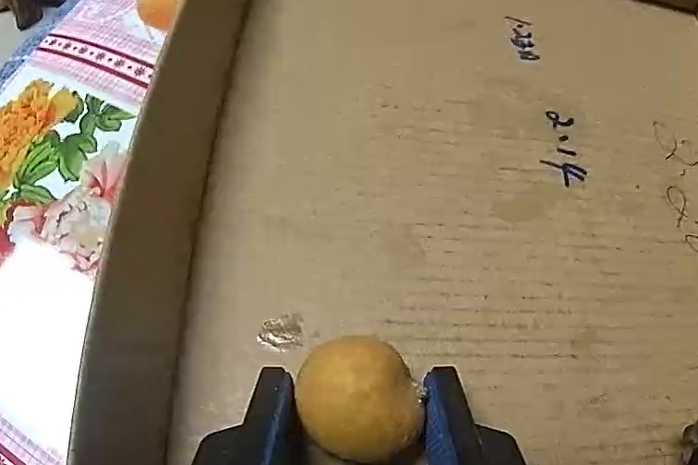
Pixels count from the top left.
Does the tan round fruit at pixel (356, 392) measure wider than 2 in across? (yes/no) no
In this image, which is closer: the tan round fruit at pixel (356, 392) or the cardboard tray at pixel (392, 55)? the tan round fruit
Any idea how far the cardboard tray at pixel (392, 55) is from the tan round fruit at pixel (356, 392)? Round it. approx. 12 cm
